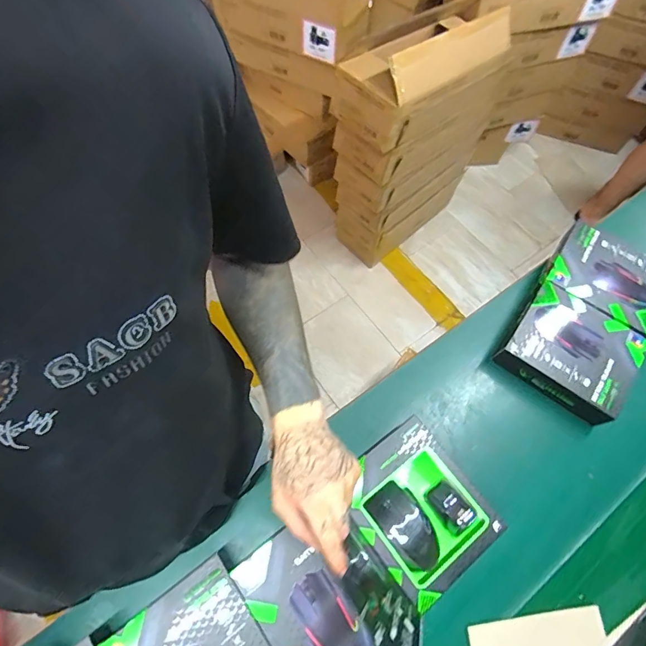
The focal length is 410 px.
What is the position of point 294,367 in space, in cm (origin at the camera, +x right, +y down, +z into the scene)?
(-3.0, 4.5, 42.0)

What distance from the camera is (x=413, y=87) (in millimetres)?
928

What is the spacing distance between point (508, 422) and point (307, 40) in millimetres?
1224

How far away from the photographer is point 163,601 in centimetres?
48.1

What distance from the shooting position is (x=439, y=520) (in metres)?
0.578

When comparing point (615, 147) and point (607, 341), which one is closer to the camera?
point (607, 341)

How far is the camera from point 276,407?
41.6 centimetres

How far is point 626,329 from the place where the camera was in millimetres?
650

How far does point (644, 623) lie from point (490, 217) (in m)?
1.439

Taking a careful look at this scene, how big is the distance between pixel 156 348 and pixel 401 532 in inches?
17.13

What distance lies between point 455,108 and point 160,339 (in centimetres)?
113.2

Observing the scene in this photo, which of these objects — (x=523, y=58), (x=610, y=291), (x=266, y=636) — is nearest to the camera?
(x=266, y=636)

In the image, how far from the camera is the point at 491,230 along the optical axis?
1.660 m

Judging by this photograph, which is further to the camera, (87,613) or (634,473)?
(634,473)

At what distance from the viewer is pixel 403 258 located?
5.277ft

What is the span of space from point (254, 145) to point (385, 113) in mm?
773

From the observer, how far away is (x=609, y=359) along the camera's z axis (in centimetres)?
63.7

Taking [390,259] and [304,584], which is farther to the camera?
[390,259]

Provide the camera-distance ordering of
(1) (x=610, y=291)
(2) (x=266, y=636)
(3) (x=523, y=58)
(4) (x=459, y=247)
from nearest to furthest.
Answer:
1. (2) (x=266, y=636)
2. (1) (x=610, y=291)
3. (3) (x=523, y=58)
4. (4) (x=459, y=247)

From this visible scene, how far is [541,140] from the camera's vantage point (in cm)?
183.0

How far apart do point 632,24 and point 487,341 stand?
153.4 centimetres

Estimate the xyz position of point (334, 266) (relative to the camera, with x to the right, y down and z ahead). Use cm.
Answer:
(4.5, -21.8, 158.2)

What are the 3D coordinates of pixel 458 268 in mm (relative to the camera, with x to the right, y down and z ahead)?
(524, -213, 1597)
